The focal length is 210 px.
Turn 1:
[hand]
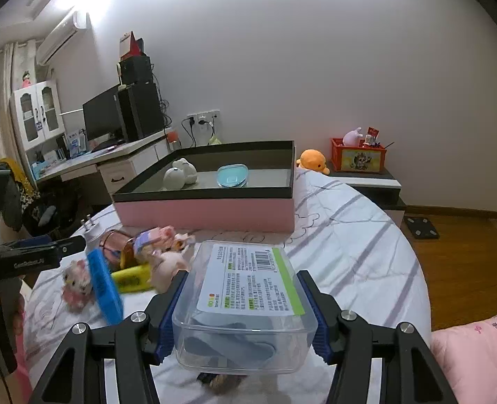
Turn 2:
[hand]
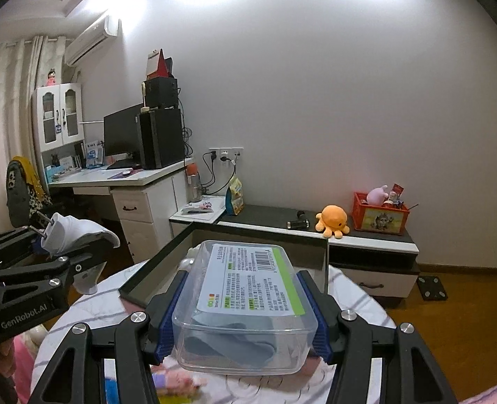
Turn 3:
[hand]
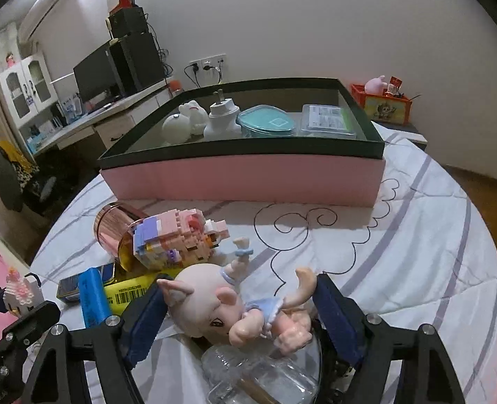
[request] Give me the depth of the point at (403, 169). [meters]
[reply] 0.181
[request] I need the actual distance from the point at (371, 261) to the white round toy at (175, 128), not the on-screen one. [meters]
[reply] 0.264
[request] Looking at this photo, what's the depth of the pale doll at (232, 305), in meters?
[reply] 0.089
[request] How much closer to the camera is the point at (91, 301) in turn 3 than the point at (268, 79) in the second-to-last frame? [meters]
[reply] 1.039
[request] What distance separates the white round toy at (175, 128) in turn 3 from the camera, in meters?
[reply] 0.263
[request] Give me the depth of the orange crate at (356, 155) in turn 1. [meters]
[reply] 1.105
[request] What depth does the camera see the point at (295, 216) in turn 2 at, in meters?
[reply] 1.266
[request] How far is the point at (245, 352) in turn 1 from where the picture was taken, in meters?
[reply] 0.068
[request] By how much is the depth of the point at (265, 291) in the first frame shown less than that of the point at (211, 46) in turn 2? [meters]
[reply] 1.046
